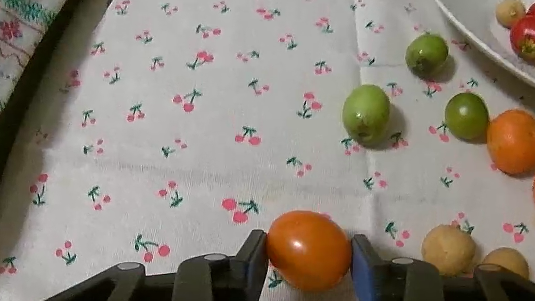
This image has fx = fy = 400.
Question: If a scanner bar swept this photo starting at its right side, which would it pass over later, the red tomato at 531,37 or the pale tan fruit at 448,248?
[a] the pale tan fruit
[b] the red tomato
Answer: a

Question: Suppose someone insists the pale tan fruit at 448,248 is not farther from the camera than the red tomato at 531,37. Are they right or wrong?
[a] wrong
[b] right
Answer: b

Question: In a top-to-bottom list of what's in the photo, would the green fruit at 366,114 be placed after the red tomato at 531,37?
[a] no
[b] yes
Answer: b

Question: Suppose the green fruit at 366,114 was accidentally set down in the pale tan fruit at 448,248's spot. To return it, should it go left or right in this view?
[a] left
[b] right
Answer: a

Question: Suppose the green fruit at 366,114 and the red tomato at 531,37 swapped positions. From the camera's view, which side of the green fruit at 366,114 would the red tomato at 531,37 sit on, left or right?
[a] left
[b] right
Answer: a

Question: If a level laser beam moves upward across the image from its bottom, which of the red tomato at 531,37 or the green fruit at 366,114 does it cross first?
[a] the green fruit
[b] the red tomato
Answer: a

